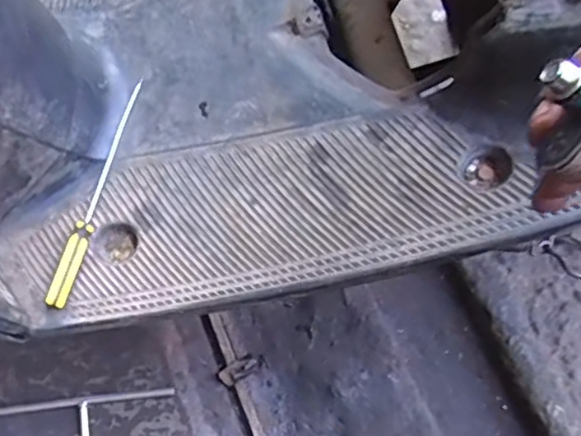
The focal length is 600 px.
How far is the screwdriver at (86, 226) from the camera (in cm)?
45.2
